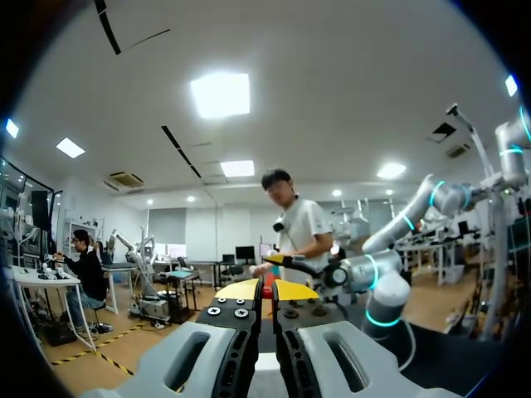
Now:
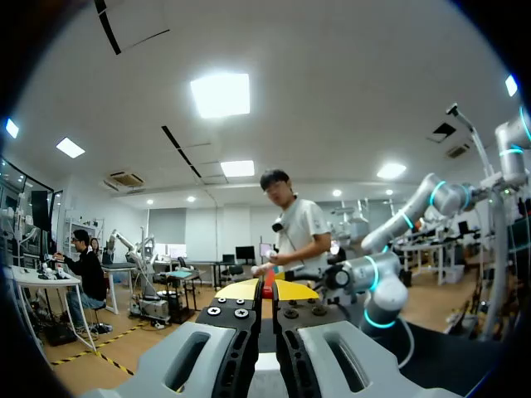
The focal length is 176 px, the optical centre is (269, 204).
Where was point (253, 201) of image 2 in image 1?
[253, 201]
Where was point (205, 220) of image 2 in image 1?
[205, 220]
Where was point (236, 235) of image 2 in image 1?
[236, 234]
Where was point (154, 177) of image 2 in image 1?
[154, 177]
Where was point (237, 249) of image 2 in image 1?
[237, 249]
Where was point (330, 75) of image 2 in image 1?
[330, 76]
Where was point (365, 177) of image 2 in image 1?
[365, 178]
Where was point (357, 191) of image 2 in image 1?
[357, 191]
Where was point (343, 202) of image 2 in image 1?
[343, 202]
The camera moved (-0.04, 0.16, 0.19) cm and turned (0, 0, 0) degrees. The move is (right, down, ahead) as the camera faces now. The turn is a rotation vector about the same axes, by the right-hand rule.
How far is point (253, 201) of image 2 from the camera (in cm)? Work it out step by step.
In image 1: (253, 201)
Lens distortion: small
Without the rotation = (253, 201) rotated by (0, 0, 0) degrees = (253, 201)
Parallax in x = 253 - 253 = 0 px, too small to triangulate
Depth: about 511.4 cm
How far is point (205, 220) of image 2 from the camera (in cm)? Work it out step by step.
In image 1: (205, 220)
Lens distortion: small
Without the rotation = (205, 220) rotated by (0, 0, 0) degrees = (205, 220)
Parallax in x = 205 - 205 = 0 px, too small to triangulate
Depth: about 529.7 cm
